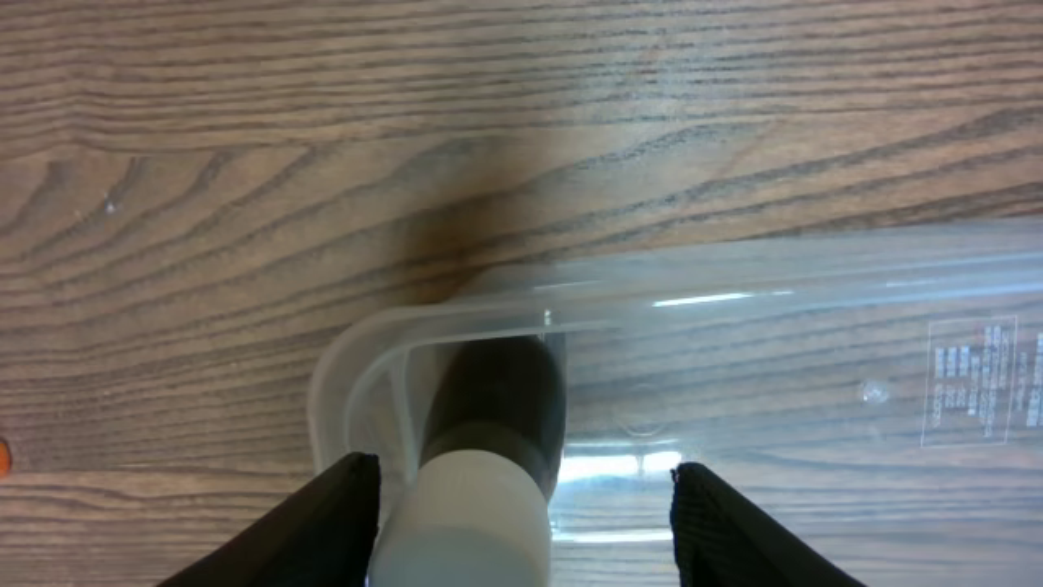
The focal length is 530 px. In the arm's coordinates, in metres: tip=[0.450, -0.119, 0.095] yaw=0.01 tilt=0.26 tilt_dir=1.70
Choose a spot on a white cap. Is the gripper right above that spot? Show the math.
White cap: at (465, 537)
Going straight down, the gripper lands at: (519, 483)
Offset right in the picture: about -0.008 m
Offset up in the picture: about -0.001 m
Picture right, in the arm's axes = (cos(yaw), sin(yaw)) = (cos(0.01), sin(0.01)) = (1.000, 0.010)
Picture up, in the arm's axes = (-sin(yaw), cos(yaw)) = (-0.010, 1.000)
Move = offset right * picture right + offset up * picture up = -0.008 * (1.000, 0.010) + (-0.001) * (-0.010, 1.000) = (-0.008, -0.001) m
Target = tip + move = (0.450, -0.119) + (-0.008, -0.001) = (0.442, -0.120) m
Distance to move = sqrt((-0.008)^2 + (-0.001)^2) = 0.008 m
Lined up (within 0.02 m)? 0.008 < 0.02, so yes
